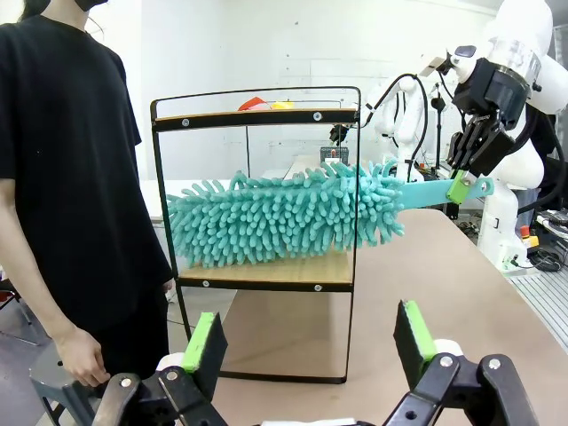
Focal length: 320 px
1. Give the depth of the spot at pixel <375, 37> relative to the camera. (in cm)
Estimated at 298.2 cm.
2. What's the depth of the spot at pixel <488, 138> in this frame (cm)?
Maybe 30.2 cm.
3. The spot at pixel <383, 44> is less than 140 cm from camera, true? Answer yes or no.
no
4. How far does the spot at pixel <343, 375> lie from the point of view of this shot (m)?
Depth: 0.398 m.
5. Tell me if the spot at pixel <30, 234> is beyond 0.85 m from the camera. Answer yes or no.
no
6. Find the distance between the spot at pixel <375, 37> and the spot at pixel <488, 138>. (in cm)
They're about 334.1 cm apart.
